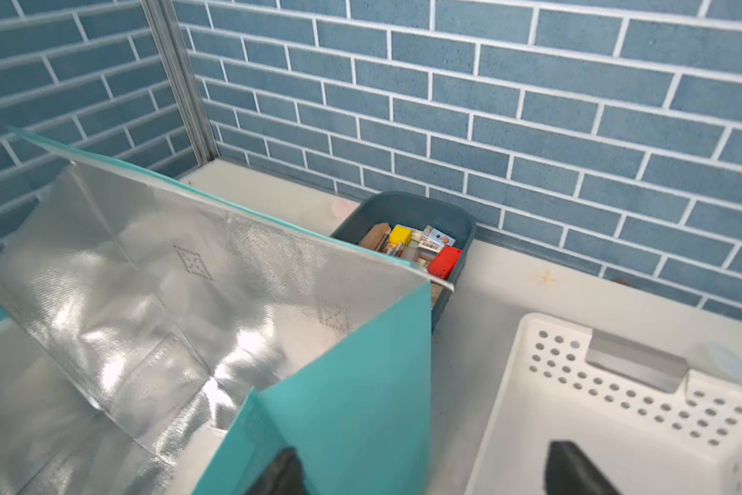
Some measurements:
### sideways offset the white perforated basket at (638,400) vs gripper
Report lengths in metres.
Right 0.212 meters

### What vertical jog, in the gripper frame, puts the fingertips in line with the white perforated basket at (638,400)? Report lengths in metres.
Down 0.213 meters

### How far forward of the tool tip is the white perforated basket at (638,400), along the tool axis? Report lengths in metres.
About 0.213 meters

